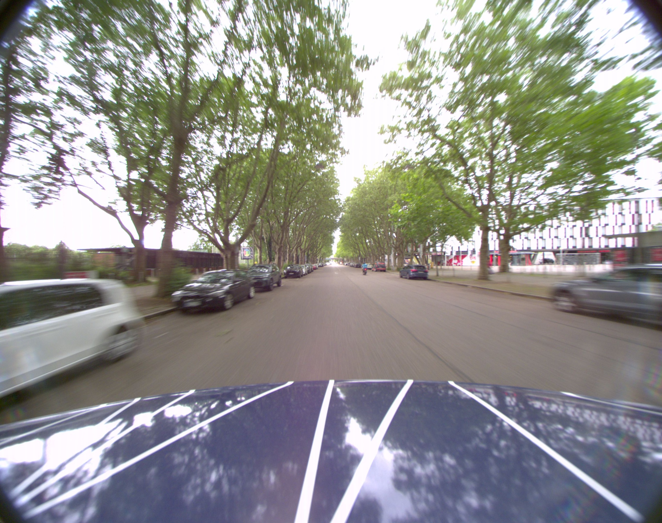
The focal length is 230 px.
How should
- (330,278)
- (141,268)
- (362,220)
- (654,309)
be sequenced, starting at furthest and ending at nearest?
(362,220) > (330,278) > (141,268) > (654,309)

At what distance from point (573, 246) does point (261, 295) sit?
9100cm

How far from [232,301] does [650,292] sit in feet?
38.2

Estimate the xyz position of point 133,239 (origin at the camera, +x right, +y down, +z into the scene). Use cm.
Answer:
(-1477, -185, 1727)

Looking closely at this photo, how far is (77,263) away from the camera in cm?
1425

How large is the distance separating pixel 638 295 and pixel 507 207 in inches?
1043

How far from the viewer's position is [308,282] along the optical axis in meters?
21.5

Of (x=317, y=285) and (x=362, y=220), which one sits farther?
(x=362, y=220)

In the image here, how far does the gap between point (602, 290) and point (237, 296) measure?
11560 millimetres

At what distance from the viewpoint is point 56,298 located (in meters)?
3.33

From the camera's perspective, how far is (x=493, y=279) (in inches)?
762

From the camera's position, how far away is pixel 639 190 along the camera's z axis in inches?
613

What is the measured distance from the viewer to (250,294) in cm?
1082

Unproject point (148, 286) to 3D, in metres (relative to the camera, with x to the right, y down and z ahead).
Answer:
(-12.86, 1.56, 16.23)

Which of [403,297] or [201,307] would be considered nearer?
[201,307]

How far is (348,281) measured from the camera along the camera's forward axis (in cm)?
2049

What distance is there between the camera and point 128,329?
421 centimetres

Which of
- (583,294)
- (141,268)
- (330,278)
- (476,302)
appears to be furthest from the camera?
(330,278)

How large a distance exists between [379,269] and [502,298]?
28521mm

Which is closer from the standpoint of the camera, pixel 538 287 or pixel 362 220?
pixel 538 287

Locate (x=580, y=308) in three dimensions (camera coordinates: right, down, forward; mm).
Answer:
(7269, 1307, 6799)

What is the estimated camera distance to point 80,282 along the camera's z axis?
13.6 meters

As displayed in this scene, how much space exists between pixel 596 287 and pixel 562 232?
3333 inches
